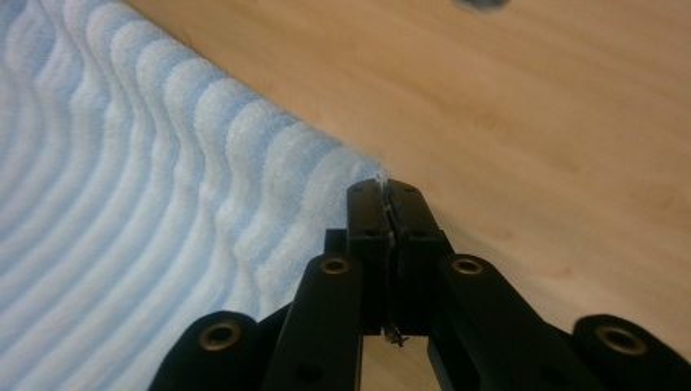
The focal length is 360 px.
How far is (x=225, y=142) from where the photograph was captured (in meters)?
0.190

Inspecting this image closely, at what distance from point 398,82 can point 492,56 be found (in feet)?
0.223

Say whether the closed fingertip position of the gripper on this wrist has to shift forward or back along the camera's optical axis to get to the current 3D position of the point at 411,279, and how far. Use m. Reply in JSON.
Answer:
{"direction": "back", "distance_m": 0.030}

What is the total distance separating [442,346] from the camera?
0.249 feet

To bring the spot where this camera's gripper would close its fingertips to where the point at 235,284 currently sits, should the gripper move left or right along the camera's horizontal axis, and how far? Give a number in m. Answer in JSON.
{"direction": "left", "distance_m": 0.066}

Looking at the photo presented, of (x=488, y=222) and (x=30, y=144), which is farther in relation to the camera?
(x=30, y=144)

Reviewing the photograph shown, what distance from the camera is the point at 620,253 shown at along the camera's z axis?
18.3cm

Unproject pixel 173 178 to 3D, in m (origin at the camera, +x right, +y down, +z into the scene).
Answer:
(-0.103, -0.010, 0.212)

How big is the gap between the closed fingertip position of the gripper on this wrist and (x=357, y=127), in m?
0.122

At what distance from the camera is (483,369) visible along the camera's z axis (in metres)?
0.054

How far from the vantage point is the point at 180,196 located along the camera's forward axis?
0.208 m

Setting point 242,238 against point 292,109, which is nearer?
point 242,238

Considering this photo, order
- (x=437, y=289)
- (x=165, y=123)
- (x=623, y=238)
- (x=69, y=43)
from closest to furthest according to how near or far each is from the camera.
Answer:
(x=437, y=289) < (x=623, y=238) < (x=165, y=123) < (x=69, y=43)

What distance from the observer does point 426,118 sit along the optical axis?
22.4 centimetres

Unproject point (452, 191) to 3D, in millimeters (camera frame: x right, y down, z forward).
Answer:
(61, -2, 202)

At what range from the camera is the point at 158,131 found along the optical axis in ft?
0.713

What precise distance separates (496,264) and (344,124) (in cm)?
12.1

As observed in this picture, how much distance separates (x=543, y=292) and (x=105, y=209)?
249 millimetres

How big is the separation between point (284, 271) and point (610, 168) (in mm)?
192

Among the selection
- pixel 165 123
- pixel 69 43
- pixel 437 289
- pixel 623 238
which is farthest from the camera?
pixel 69 43

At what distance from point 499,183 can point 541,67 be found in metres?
0.094

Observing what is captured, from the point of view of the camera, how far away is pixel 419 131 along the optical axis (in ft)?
0.721

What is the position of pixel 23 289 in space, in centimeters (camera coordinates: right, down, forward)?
(-17.8, 5.2, 19.5)

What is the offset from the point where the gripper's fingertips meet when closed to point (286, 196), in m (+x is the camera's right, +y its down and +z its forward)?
(-0.038, -0.006, 0.067)

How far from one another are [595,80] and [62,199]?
0.344 meters

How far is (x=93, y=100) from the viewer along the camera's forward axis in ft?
0.779
